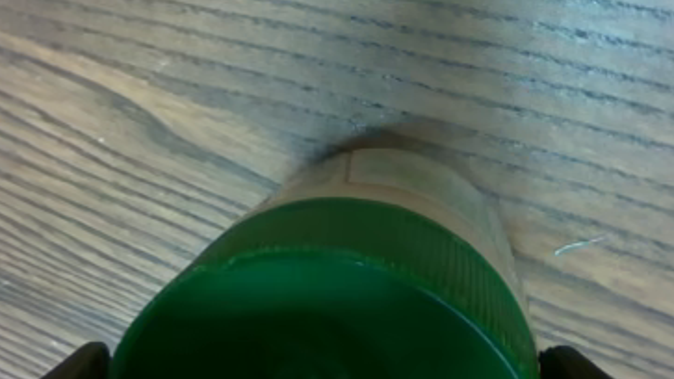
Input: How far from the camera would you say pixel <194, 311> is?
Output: ~8.0cm
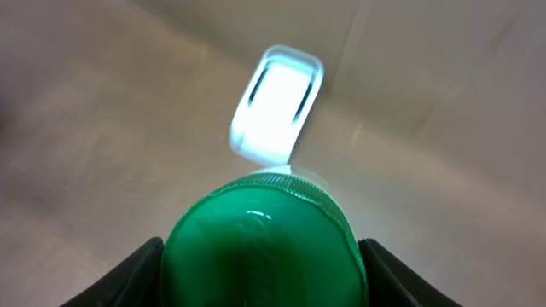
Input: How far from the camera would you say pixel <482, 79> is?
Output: ~31.0cm
